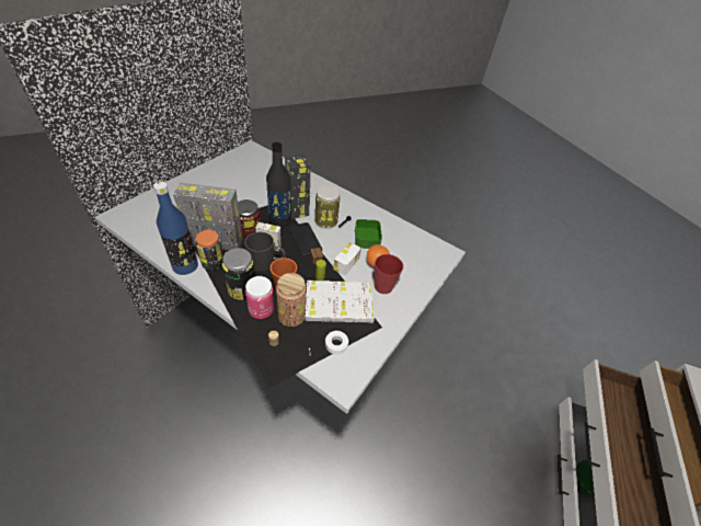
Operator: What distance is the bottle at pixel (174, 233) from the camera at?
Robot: Approx. 104.0 cm.
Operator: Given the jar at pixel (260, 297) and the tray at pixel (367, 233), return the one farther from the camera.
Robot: The tray.
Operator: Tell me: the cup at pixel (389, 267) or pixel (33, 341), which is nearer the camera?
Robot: The cup at pixel (389, 267).
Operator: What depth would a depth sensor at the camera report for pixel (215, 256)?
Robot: Approx. 114.2 cm.
